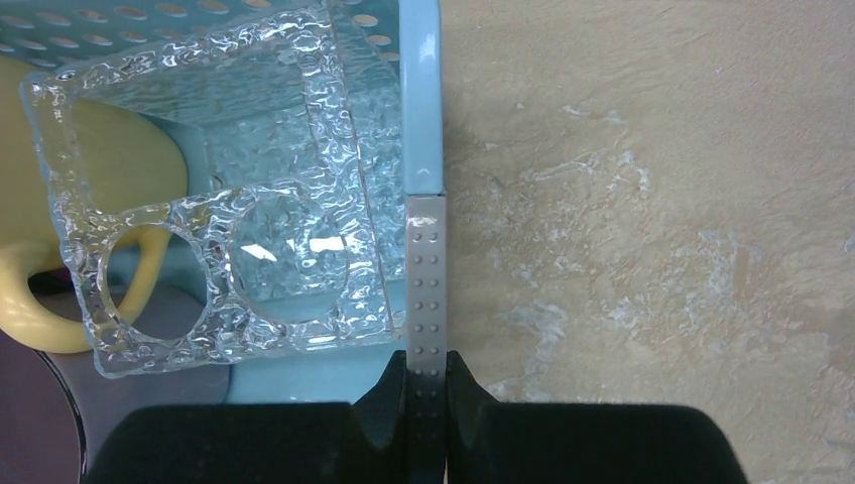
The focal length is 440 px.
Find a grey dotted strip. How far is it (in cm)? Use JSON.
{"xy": [425, 207], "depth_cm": 11.8}
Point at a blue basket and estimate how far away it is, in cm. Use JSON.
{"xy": [57, 32], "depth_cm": 14.7}
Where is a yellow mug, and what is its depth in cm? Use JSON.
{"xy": [134, 166], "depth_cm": 17.3}
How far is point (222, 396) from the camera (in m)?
0.224
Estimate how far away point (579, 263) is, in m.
0.196
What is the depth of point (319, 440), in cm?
3.6
